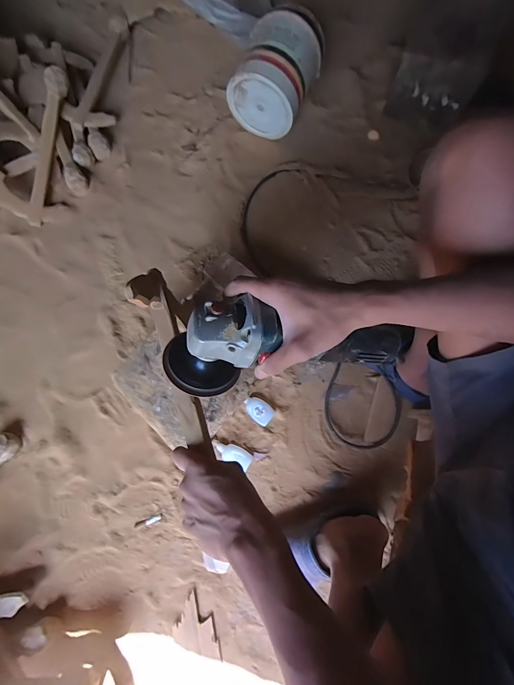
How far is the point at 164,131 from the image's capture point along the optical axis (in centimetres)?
88.4

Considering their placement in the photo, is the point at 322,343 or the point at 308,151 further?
the point at 308,151

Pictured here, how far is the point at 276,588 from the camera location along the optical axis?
281 millimetres

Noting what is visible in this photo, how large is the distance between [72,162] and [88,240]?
0.694 ft

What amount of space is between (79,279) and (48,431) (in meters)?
0.359

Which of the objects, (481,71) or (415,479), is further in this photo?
(481,71)

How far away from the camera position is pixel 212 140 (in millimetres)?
856

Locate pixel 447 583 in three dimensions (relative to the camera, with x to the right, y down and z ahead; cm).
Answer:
(20.5, 26.0, 34.5)

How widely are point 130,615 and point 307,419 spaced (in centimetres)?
50.9

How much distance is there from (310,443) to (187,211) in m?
0.650

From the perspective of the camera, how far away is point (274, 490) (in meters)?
0.665

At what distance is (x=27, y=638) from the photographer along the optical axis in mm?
568

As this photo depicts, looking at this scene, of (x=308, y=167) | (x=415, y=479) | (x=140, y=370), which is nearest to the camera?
(x=415, y=479)

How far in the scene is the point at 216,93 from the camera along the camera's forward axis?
2.918 ft

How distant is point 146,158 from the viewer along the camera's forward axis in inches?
34.37

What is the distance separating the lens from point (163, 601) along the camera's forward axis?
622 millimetres

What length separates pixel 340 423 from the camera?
0.701m

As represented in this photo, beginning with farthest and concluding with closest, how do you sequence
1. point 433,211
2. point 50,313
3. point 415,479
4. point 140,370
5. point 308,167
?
point 308,167 > point 50,313 > point 140,370 > point 415,479 > point 433,211

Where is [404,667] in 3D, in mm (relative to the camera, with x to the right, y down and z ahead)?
(135, 298, 294)

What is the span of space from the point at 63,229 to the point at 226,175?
43.9cm

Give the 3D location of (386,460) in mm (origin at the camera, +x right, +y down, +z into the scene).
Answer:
(271, 247, 671)

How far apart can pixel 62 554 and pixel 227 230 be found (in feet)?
2.619
